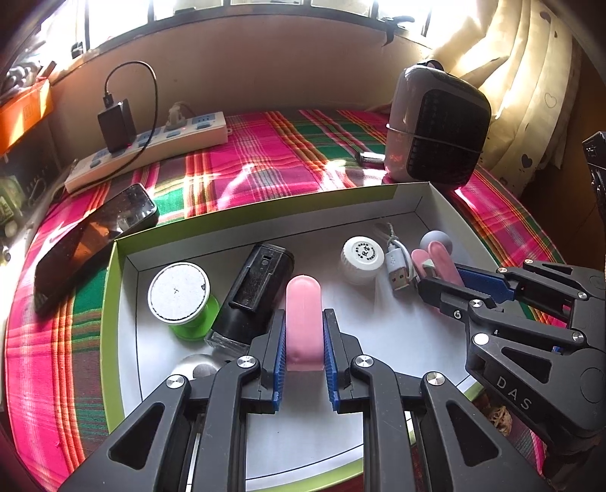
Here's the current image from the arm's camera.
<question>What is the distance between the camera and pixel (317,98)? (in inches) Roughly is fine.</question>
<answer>Around 15 in.</answer>
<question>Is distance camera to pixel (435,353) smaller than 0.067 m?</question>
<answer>no</answer>
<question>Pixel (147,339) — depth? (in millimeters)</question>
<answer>Maybe 111 mm.</answer>
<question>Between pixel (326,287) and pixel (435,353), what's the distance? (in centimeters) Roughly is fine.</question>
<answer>Looks like 8 cm.</answer>
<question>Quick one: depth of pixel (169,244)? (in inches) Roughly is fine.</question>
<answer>I'd estimate 5 in.</answer>
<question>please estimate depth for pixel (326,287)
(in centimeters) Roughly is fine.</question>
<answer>Close to 14 cm.</answer>
